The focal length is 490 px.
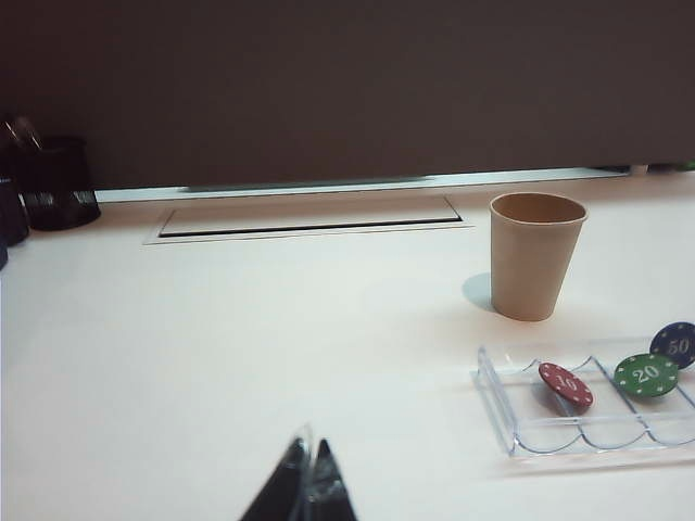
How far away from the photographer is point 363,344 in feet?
1.282

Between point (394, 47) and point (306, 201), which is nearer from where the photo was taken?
point (394, 47)

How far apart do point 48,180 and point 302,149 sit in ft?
1.009

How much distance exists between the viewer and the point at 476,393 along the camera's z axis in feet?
1.113

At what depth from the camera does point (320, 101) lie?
2.110ft

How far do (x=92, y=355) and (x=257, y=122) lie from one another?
375 millimetres

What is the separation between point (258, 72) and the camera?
2.028 ft

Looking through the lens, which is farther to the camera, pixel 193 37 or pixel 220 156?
pixel 220 156

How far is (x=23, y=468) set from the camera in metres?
0.288

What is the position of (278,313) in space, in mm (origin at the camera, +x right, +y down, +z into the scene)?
(-69, 45, 434)

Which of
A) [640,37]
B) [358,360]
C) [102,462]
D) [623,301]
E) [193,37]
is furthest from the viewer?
[640,37]

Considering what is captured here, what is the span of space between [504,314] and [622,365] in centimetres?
10.1

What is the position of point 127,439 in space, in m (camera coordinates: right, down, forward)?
(-0.142, 0.110, 0.308)

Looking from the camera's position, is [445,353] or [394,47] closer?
[445,353]

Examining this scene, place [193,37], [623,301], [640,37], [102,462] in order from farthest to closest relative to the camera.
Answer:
1. [640,37]
2. [193,37]
3. [623,301]
4. [102,462]

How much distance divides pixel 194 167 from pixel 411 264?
34.2 centimetres

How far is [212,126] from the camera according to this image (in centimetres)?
64.5

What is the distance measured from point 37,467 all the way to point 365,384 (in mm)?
205

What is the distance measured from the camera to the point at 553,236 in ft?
1.214

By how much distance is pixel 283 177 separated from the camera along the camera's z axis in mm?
689

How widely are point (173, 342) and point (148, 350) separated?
0.062ft

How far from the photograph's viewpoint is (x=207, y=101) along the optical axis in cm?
62.9

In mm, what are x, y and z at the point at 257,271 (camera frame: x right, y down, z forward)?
(-101, 10, 505)
